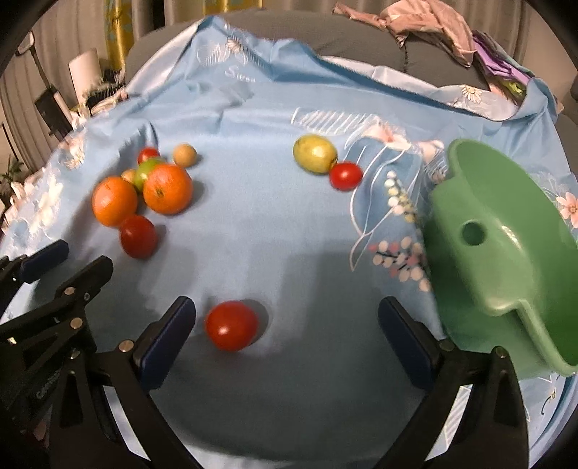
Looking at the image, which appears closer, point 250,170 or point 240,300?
point 240,300

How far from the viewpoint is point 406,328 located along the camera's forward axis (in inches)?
3.10

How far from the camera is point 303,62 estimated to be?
1.192ft

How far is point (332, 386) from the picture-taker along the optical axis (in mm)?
100

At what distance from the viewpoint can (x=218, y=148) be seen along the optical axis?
224 mm

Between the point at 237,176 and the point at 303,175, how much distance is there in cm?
6.1

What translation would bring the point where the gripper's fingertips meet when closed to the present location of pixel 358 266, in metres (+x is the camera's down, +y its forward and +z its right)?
(-0.016, 0.016, 0.045)

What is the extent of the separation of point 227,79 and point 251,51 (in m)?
0.084

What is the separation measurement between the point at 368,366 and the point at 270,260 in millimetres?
93

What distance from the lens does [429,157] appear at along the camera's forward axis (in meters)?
0.184

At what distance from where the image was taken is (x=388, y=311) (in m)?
0.097

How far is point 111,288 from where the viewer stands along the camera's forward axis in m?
0.123

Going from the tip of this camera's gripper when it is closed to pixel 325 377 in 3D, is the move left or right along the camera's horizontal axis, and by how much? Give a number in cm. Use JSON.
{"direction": "right", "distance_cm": 1.8}

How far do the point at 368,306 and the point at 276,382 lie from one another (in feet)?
0.236

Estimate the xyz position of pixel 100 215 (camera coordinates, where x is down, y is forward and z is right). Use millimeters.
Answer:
(-18, 134, -158)

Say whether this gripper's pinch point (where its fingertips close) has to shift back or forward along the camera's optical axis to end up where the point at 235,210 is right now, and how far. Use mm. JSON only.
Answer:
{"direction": "forward", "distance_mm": 43}

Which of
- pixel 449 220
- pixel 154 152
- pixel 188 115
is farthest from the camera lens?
pixel 188 115

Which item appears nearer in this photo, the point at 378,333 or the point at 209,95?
the point at 378,333

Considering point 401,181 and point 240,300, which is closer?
point 240,300

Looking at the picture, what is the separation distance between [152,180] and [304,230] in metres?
0.124

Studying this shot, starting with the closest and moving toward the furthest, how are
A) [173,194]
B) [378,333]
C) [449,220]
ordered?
1. [449,220]
2. [378,333]
3. [173,194]

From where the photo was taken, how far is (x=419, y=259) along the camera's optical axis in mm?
111

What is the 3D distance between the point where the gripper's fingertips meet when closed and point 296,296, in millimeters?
5

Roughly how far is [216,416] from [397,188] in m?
0.189

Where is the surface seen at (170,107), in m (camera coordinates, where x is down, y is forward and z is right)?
(-0.228, 0.303, -0.213)

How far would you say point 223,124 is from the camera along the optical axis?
22.3cm

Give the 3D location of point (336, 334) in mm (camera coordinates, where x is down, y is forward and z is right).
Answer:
(57, 118, 27)
